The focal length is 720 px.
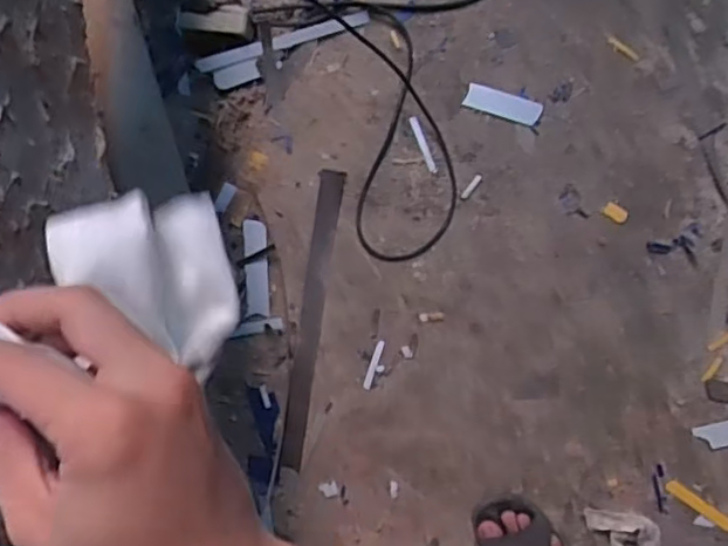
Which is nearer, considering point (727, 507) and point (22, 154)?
point (22, 154)

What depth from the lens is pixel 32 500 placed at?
245 millimetres

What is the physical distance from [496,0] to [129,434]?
3.333 feet

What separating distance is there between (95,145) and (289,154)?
1.884 feet

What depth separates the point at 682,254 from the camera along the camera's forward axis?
1.053 meters

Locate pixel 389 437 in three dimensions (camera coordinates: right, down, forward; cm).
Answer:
(3.9, 25.2, 110.2)

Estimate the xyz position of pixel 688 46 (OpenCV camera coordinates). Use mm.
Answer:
(479, -334, 1061)

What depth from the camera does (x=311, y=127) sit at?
1.118 metres

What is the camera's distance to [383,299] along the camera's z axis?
110.1 cm

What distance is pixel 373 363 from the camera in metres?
1.105

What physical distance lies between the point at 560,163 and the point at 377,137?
0.911 feet

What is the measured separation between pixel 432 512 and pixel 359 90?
2.134 ft

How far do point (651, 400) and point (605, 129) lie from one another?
40.3 cm

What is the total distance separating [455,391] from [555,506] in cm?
22.0

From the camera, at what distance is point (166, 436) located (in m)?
0.236

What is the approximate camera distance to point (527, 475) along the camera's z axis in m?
1.072

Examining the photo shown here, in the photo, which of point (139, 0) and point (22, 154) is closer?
point (22, 154)

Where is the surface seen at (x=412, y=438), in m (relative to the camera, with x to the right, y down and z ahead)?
(0.074, 0.253, 1.099)

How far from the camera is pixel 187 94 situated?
1140mm

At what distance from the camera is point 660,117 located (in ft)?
3.496
